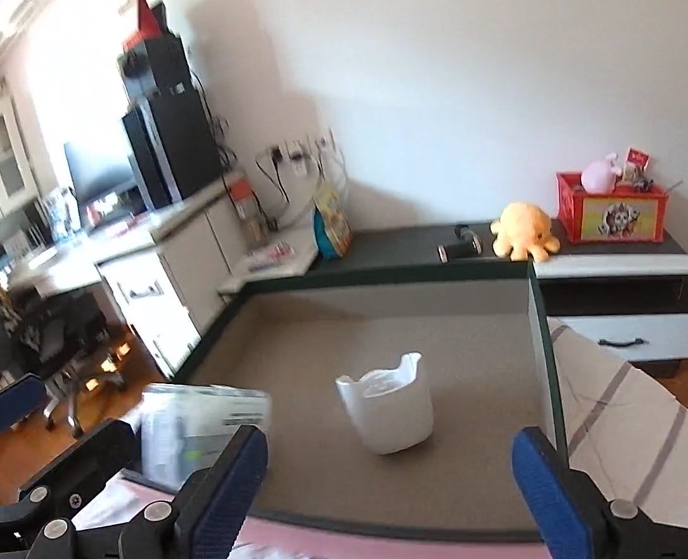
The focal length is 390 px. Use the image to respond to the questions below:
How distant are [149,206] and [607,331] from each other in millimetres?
1465

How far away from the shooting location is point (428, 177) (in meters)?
1.251

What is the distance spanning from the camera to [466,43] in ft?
3.268

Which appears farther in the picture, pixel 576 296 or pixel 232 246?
pixel 232 246

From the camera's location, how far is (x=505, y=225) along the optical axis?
3.299ft

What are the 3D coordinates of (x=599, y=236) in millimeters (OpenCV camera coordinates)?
(746, -150, 975)

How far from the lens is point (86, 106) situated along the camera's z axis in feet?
4.657

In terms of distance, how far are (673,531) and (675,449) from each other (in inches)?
7.44

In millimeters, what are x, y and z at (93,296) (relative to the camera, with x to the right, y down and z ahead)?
(-1285, 44, 1701)

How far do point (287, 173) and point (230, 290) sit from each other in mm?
459

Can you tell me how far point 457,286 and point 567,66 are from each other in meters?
1.073

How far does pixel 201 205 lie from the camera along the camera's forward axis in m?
1.183

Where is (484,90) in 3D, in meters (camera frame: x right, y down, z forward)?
(0.413, -0.601, 1.056)

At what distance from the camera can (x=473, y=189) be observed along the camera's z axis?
4.028 feet

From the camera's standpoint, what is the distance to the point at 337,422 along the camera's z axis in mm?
270

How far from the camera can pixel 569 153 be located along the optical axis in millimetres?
1067

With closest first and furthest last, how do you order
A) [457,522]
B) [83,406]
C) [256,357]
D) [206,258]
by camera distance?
[457,522] → [256,357] → [206,258] → [83,406]

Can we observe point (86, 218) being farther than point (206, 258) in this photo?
Yes

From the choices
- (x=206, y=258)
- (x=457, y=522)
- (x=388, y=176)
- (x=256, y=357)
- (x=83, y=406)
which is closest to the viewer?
(x=457, y=522)

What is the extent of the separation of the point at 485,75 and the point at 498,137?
20.6 cm

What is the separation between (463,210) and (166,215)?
3.129ft

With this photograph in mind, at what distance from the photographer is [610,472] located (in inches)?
6.77

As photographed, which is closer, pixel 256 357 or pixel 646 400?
pixel 646 400
